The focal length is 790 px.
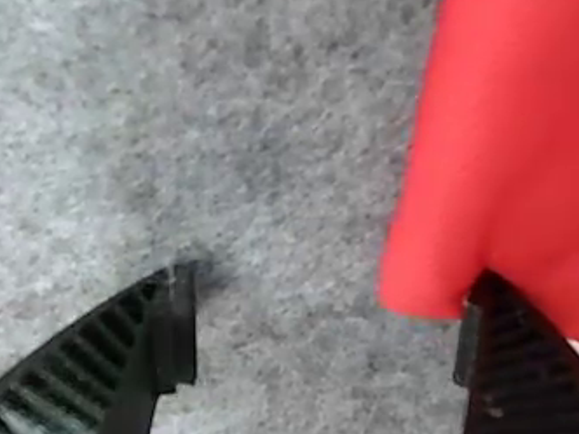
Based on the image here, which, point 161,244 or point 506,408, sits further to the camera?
point 161,244

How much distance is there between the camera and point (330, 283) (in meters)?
0.125

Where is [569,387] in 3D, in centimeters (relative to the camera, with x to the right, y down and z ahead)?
(3.2, 1.9, 9.5)

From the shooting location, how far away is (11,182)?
112 mm

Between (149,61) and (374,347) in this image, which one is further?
(374,347)

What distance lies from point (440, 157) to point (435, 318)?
2.7cm

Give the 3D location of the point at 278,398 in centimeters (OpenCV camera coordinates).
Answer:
(-0.2, 3.0, 13.4)

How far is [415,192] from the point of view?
0.376ft

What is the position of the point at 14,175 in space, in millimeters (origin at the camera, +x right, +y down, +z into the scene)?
(-40, -6, 112)

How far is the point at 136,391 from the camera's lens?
101mm

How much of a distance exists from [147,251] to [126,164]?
15 millimetres

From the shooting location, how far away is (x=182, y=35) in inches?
4.14

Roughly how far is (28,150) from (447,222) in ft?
0.197

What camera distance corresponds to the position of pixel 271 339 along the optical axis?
5.08 inches

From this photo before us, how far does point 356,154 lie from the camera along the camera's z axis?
11.5cm

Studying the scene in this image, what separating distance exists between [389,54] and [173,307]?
1.82 inches

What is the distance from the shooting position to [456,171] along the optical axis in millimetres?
109

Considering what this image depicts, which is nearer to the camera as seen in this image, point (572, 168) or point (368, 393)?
point (572, 168)

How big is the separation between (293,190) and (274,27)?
2.5cm

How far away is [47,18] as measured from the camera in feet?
0.336

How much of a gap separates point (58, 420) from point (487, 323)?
0.180ft
